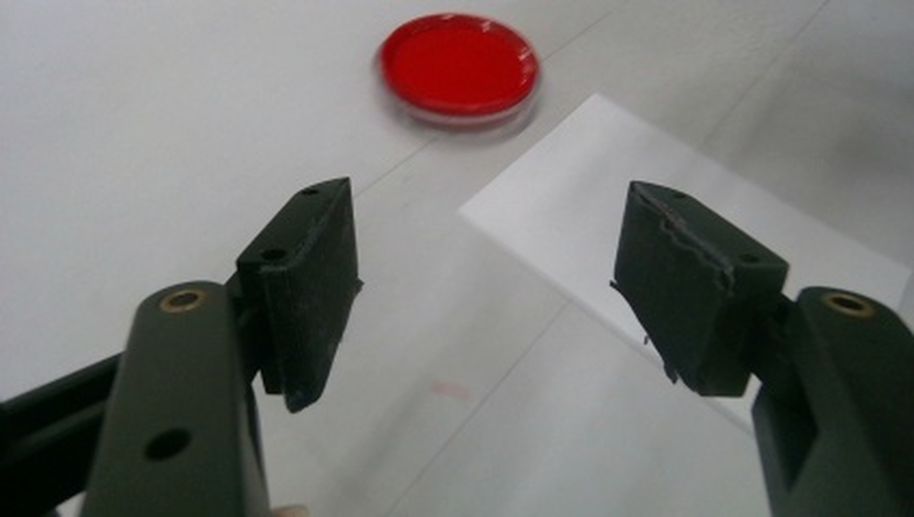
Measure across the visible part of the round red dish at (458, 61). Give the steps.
True span ≈ 7.5 cm
Edges: (379, 59), (538, 73)
Apparent span = √((538 - 379)² + (73 - 59)²) = 160 px
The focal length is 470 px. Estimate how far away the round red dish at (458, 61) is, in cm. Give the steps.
Distance = focal length · true span / apparent span = 470 · 7.5 / 160 = 22.0 cm
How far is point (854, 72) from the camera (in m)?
0.262
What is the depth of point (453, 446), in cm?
14.1
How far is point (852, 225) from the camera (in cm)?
19.9
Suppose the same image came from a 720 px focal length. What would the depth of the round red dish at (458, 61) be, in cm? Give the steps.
Distance = focal length · true span / apparent span = 720 · 7.5 / 160 = 33.8 cm
